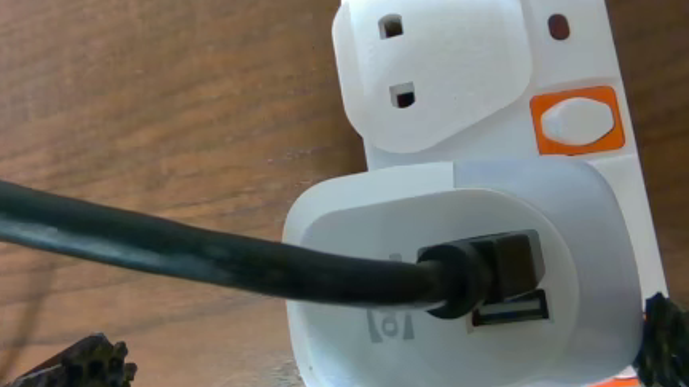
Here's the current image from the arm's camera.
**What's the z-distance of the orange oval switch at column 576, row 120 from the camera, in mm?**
Looks like 123 millimeters.

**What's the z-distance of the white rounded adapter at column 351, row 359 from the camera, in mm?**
Looks like 101 millimeters.

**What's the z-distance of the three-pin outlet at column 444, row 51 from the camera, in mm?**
Looks like 128 millimeters.

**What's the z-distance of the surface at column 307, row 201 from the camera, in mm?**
Looks like 111 millimeters.

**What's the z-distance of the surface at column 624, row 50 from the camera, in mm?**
Looks like 143 millimeters.

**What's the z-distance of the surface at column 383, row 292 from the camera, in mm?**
Looks like 52 millimeters.

